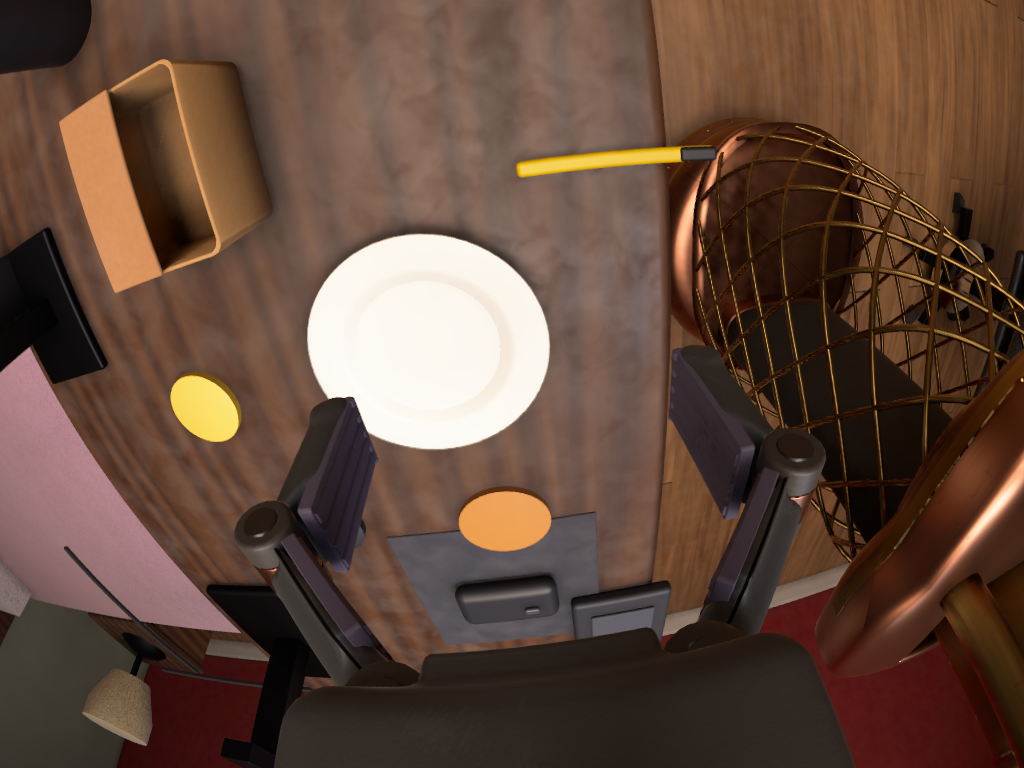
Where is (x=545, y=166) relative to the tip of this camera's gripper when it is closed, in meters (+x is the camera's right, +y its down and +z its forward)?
(0.022, -0.159, 0.177)

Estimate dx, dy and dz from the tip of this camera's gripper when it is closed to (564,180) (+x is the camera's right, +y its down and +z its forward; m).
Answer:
(0.036, -0.154, 0.191)

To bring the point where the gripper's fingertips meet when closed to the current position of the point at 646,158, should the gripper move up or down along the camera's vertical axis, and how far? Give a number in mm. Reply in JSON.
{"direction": "up", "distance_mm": 169}

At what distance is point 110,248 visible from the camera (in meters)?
0.23

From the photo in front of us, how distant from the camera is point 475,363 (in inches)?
15.81

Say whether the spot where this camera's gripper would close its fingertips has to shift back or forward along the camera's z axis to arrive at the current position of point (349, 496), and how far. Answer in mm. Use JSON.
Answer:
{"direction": "back", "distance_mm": 19}

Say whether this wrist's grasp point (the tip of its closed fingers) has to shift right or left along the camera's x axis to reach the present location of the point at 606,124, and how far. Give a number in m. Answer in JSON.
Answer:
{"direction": "right", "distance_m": 0.065}

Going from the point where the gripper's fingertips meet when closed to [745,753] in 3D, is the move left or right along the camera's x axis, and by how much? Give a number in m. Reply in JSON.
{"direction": "right", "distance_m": 0.023}

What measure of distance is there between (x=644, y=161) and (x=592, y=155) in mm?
38

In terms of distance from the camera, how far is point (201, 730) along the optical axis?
5.628 ft

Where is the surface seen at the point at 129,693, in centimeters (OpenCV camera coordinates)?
(-129.8, 105.1, 103.7)

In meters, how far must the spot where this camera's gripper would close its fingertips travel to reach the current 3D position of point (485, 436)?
0.30

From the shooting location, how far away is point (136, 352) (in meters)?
0.38

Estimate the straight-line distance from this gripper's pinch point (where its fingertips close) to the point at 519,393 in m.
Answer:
0.28

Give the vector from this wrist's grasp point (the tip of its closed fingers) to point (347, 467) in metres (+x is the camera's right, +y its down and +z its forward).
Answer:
(-0.044, 0.014, -0.017)

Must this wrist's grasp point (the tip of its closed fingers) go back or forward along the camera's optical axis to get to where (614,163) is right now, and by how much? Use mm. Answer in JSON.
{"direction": "forward", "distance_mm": 177}

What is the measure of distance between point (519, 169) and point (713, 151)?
0.14 meters

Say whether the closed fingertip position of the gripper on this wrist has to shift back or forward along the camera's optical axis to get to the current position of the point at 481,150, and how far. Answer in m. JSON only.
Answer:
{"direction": "forward", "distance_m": 0.176}

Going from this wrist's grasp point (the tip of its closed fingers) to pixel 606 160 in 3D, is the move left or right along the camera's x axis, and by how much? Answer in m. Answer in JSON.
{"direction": "right", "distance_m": 0.065}
